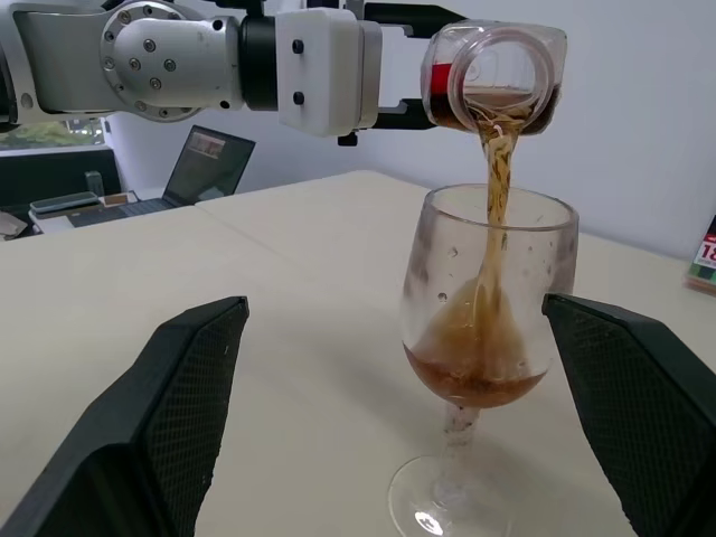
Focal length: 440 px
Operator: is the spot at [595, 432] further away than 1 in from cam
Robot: yes
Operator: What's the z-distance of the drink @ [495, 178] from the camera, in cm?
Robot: 18.9 cm or so.
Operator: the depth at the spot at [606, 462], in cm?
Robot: Depth: 7.8 cm.
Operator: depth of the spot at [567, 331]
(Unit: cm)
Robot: Around 9.5 cm.
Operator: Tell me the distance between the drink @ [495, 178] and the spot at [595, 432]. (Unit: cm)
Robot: I'd say 12.8 cm.
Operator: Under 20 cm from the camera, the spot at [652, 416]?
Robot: yes
